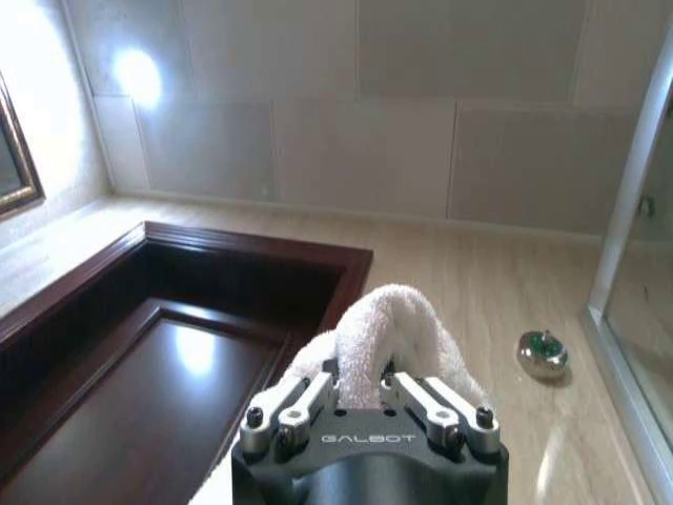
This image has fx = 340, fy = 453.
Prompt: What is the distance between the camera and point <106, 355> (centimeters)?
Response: 91.3 cm.

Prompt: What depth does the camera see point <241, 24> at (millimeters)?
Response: 1100 mm.

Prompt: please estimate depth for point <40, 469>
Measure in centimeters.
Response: 67.7 cm.

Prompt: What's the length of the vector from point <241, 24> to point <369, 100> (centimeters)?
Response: 45.9 cm.

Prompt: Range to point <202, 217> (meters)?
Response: 1.280 m.

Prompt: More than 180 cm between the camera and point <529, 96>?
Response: No.

